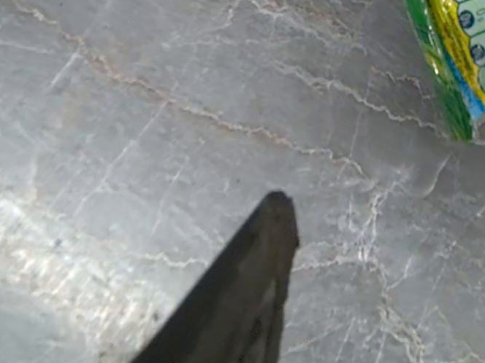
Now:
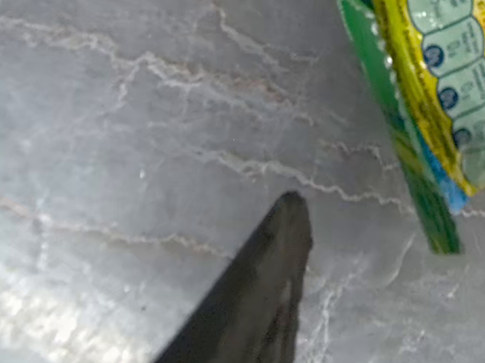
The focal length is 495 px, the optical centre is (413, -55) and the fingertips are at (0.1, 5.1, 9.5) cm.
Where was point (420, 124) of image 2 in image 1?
[445, 41]
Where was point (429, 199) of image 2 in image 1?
[450, 96]
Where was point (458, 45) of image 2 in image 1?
out of view
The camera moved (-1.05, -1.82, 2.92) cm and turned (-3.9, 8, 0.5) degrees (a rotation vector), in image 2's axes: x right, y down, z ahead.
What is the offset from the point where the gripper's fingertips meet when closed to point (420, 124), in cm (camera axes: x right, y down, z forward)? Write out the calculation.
Same point in image 1: (445, 41)
Lens distortion: small
Without the rotation = (445, 41) rotated by (3.9, -8, -0.5) degrees = (376, 6)
Shift in y = 6 - 124 = -118 px
Pixels from centre = 6 - (-55) = 61 px
Depth = (focal length · move down - pixels from centre · move ahead) / shift = (495 · (-1.82) - 61 · 2.92) / (-118) = (-900.9 - 178.12) / (-118) = -1079.02 / (-118) = 9.1 cm
Right of the camera ≈ 0.1 cm
Down from the camera ≈ 3.1 cm
From the fingertips = (right, down, depth) - fingertips = (0.1, 3.1, 9.1) - (0.1, 5.1, 9.5) = (0.0, -2.0, -0.4) cm
Between the fingers? no
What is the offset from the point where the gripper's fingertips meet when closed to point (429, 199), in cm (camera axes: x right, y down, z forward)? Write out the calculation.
Same point in image 1: (450, 96)
Lens distortion: small
Without the rotation = (450, 96) rotated by (3.9, -8, -0.5) degrees = (382, 60)
Shift in y = 60 - 199 = -139 px
Pixels from centre = 60 - (-55) = 115 px
Depth = (focal length · move down - pixels from centre · move ahead) / shift = (495 · (-1.82) - 115 · 2.92) / (-139) = (-900.9 - 335.8) / (-139) = -1236.7 / (-139) = 8.9 cm
Right of the camera ≈ 0.3 cm
Down from the camera ≈ 4.3 cm
From the fingertips = (right, down, depth) - fingertips = (0.3, 4.3, 8.9) - (0.1, 5.1, 9.5) = (0.2, -0.8, -0.6) cm
Between the fingers? yes
